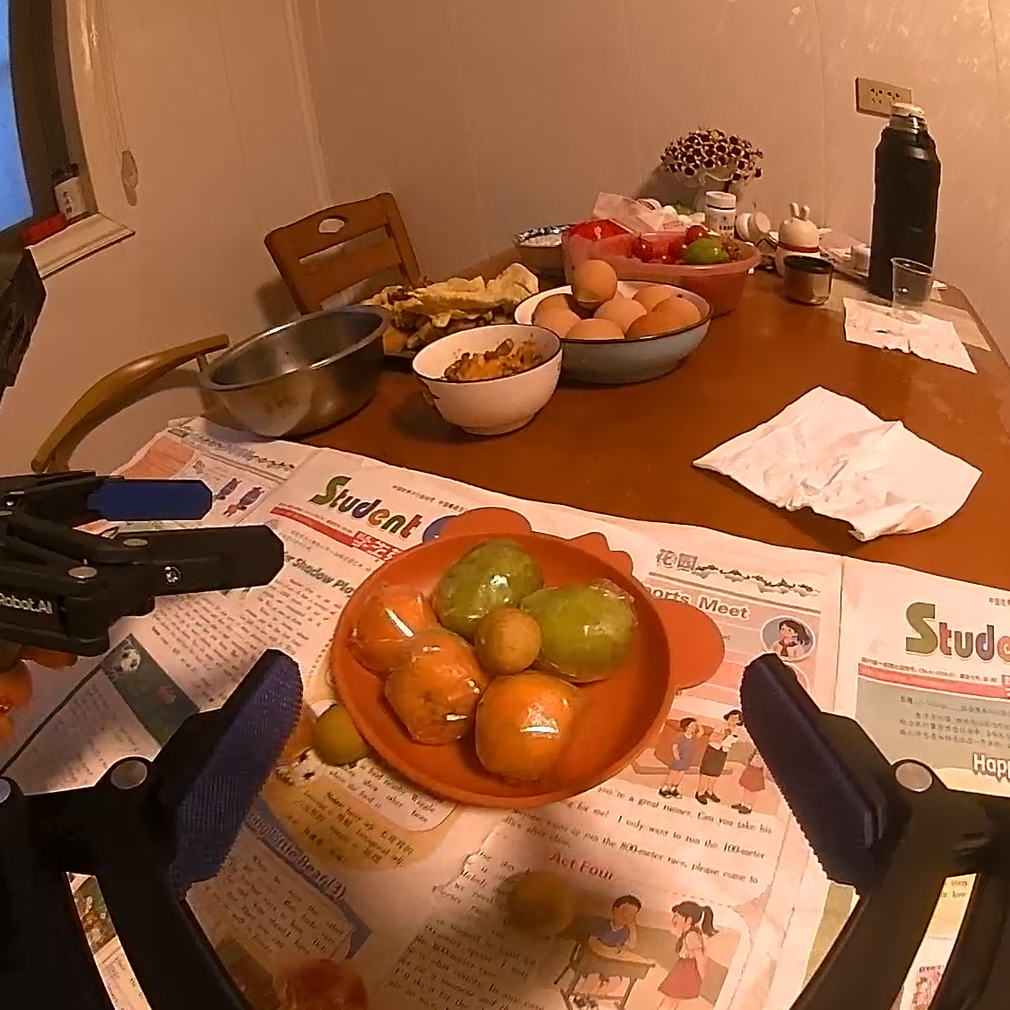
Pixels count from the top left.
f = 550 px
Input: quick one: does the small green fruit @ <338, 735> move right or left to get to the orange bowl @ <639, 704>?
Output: right
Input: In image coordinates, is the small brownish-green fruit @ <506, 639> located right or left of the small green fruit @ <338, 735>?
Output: right
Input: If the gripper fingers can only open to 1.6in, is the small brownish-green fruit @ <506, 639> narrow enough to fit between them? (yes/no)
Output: yes
